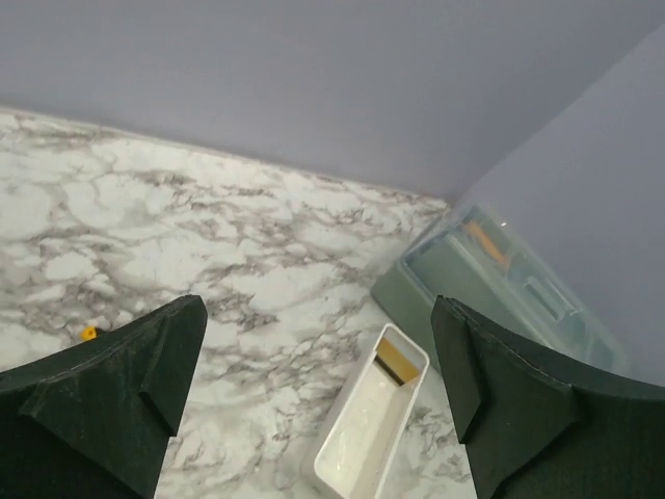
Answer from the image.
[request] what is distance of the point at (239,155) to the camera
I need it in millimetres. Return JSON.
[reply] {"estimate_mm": 781}
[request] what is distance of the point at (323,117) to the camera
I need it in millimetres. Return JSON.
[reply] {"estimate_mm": 759}
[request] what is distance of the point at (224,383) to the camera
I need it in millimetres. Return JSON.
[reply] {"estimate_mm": 547}
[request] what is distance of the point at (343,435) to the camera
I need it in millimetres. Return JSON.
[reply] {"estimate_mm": 593}
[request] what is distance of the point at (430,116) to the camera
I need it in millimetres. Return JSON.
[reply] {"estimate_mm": 820}
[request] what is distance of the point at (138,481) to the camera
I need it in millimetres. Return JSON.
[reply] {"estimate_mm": 101}
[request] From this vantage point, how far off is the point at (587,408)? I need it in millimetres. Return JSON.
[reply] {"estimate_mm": 61}
